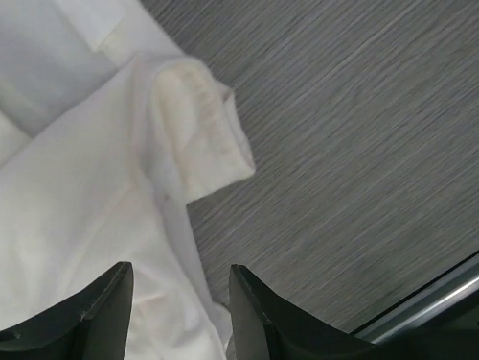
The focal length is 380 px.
The lateral correction needed for the white cloth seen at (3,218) is to the left.
In the pointing direction, the distance still to close between the jaws and the white cloth is 67 millimeters.
